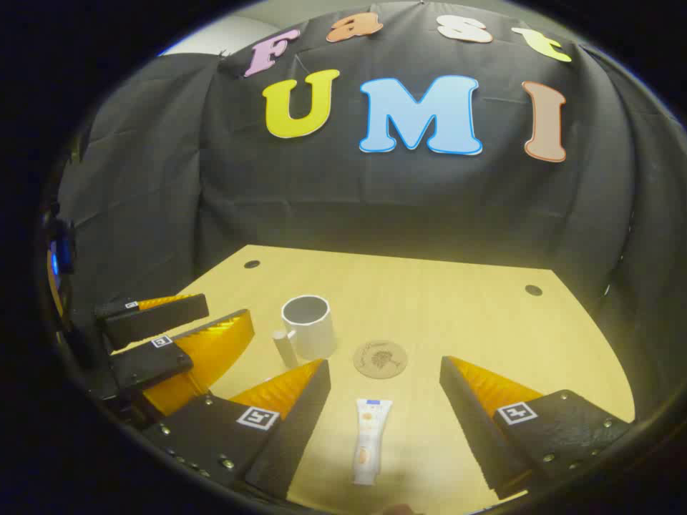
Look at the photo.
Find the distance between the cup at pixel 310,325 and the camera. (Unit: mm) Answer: 305 mm.
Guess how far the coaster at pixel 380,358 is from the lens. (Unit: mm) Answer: 343 mm.
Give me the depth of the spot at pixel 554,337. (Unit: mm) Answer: 285 mm.
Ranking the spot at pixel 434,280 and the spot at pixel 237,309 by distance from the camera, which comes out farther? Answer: The spot at pixel 434,280.
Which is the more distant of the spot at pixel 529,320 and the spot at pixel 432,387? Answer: The spot at pixel 529,320.
